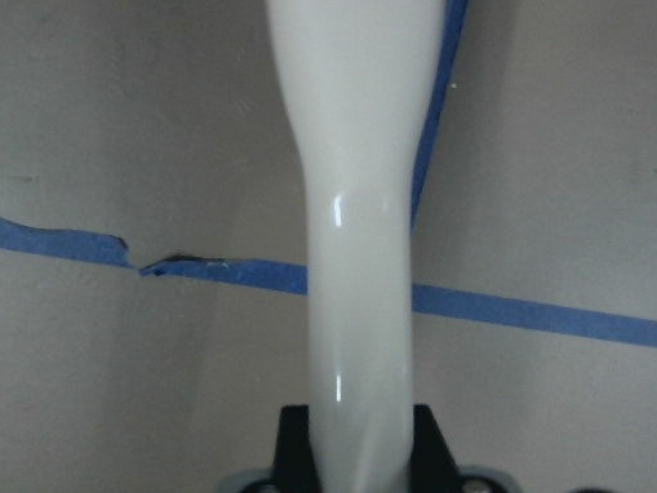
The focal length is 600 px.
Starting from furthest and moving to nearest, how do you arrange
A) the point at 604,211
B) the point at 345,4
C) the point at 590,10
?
the point at 604,211 → the point at 590,10 → the point at 345,4

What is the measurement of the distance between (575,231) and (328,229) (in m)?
0.108

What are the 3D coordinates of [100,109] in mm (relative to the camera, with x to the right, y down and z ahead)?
(-67, -40, 173)

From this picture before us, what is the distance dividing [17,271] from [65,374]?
0.126 feet

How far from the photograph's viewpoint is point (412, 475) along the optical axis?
0.449 feet

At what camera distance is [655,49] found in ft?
0.593

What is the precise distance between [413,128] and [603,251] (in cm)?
10.6

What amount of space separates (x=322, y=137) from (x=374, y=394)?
0.184 ft

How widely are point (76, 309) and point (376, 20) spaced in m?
0.133

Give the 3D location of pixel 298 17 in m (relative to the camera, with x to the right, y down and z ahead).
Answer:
(-0.006, -0.048, 0.123)

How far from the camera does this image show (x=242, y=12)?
168 mm

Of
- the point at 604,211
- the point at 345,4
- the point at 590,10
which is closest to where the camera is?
the point at 345,4

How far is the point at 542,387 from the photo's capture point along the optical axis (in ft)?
0.711

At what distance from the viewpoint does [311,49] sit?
4.84 inches

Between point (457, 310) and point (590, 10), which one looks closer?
point (590, 10)

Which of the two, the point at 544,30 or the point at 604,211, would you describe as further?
the point at 604,211

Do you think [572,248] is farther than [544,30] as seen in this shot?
Yes

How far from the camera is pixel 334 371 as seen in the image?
129 millimetres

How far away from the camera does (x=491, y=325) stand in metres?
0.207

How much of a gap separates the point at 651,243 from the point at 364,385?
0.128 meters

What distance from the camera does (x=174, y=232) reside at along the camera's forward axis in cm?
18.7

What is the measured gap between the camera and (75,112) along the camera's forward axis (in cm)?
17.3

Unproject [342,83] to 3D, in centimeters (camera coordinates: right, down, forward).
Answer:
(0.3, -3.4, 12.3)
